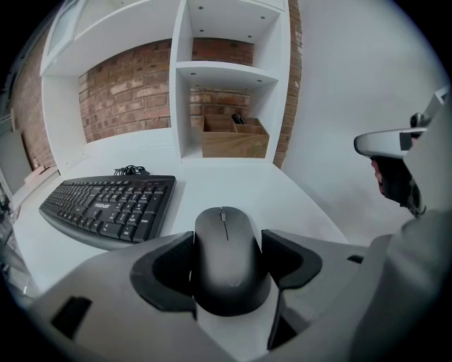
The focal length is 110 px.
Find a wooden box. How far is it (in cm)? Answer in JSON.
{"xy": [224, 138], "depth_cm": 27.6}
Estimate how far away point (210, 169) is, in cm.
26.1
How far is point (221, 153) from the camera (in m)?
0.30
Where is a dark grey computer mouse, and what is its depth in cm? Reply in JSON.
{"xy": [222, 279], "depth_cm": 6.0}
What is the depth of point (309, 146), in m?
0.48
